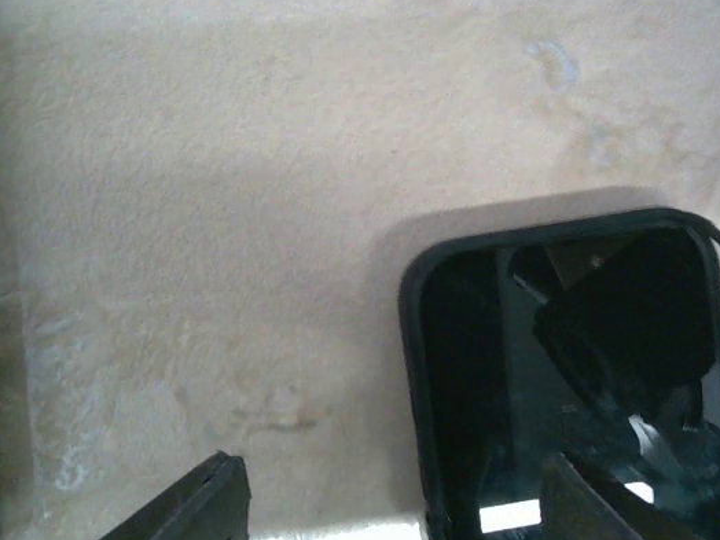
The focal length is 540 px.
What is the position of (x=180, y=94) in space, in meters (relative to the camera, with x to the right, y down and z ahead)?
(-0.039, -0.038, 0.121)

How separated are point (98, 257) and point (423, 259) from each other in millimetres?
70

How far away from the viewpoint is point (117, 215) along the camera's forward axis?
0.118m

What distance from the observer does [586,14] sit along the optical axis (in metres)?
0.131

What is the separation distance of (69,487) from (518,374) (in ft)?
0.327

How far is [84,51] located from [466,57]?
0.278 ft

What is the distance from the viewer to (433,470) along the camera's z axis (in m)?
0.113

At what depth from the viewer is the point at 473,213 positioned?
0.126 m

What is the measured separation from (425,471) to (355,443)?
0.017 metres

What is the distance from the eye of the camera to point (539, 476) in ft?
0.374

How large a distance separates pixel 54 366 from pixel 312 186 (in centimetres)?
6.8

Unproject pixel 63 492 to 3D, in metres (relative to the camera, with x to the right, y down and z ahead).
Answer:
(-0.063, 0.048, 0.115)

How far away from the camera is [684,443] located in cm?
11.7

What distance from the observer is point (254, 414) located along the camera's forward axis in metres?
0.120

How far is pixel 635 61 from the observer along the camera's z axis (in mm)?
132

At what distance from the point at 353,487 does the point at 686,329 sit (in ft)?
0.277

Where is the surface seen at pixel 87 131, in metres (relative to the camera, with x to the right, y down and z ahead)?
(-0.058, -0.030, 0.119)

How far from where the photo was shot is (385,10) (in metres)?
0.126
